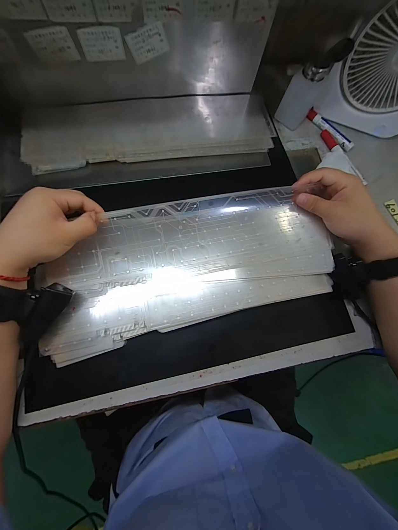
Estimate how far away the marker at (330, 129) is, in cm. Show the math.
Opposite edges: (309, 112), (351, 148)
Actual span parallel to the image plane ~ 11.5 cm
Span in the image = sqrt((351 - 309)**2 + (148 - 112)**2) = 55 px
Focal length ~ 210 px
Distance from the camera = focal length * actual span / span in the image = 210 * 11.5 / 55 = 43.9 cm
